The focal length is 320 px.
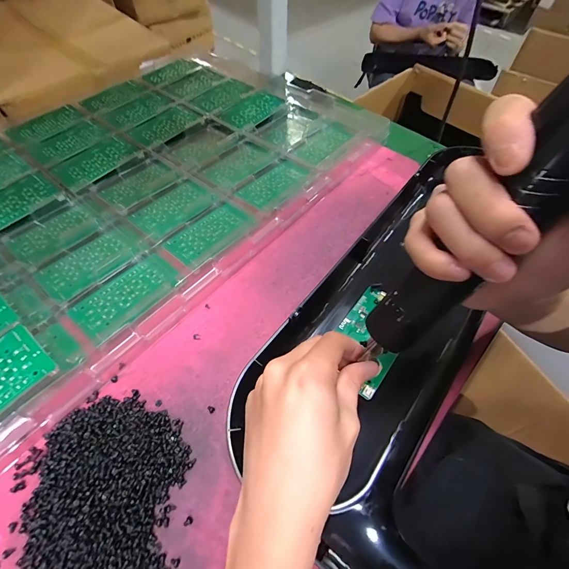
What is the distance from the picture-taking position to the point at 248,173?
17.44 inches

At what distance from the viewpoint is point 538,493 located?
35.6 cm

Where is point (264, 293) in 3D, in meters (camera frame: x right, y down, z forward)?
(-0.022, 0.010, 0.344)

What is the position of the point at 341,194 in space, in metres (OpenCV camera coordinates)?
(0.077, -0.122, 0.431)

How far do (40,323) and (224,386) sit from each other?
0.185 meters

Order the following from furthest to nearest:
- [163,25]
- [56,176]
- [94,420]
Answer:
[163,25], [56,176], [94,420]

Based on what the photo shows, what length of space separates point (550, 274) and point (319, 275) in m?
0.217

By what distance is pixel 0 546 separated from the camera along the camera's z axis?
0.732 feet

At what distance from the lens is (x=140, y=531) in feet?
0.743

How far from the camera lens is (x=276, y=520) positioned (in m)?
0.173

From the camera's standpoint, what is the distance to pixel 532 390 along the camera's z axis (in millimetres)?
579

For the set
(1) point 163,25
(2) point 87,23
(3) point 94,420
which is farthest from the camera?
(1) point 163,25

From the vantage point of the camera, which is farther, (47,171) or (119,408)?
(47,171)

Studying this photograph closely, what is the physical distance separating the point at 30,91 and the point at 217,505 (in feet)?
3.538

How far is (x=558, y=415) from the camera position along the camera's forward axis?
555 millimetres

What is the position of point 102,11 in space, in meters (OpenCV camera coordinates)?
(-0.635, -0.953, 1.103)

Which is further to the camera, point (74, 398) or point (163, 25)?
point (163, 25)

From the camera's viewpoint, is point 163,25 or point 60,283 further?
point 163,25

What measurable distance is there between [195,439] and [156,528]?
62 mm

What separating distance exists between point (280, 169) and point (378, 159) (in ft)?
0.501

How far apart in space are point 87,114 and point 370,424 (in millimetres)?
606

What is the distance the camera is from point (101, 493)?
23.0 centimetres

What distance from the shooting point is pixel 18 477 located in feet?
0.805
